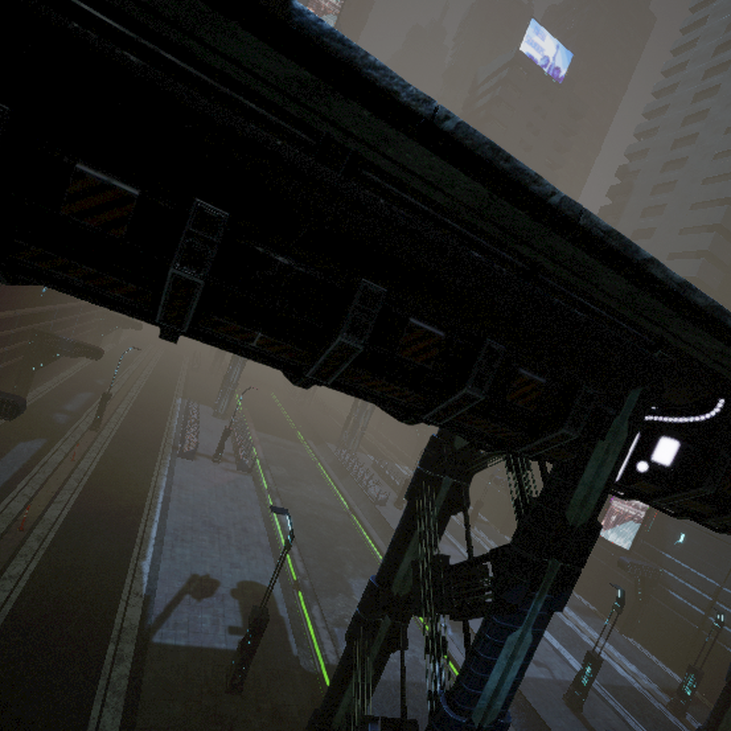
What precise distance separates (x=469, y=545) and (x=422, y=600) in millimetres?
1310

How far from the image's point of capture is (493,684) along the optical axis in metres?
5.53

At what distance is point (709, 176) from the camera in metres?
50.5

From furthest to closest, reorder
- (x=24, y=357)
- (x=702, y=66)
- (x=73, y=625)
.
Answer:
(x=702, y=66), (x=24, y=357), (x=73, y=625)

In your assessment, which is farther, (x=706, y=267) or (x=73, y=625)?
(x=706, y=267)

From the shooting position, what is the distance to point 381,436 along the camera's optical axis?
205 ft

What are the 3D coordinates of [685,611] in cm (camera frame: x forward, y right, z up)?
(2589, 1921, -1487)

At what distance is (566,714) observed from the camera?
1732cm

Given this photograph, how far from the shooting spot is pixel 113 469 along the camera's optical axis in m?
21.4

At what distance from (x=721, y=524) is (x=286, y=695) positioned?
1242cm

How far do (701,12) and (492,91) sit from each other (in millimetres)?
26716

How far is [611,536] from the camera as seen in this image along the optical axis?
3132cm

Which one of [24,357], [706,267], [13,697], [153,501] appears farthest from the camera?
[706,267]

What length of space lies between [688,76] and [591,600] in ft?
216

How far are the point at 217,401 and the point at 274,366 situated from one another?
3735 centimetres

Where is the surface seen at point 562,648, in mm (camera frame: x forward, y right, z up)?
(22606, 10477, -15170)

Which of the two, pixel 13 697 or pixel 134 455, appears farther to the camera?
pixel 134 455

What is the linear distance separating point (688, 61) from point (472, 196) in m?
79.6

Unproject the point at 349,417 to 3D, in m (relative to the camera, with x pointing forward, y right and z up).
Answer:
(45.33, -1.82, -5.63)

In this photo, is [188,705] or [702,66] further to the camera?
[702,66]

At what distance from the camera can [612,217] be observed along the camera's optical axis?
60.9 metres

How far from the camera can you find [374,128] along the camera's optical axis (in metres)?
3.02

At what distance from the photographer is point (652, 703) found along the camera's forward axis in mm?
20882
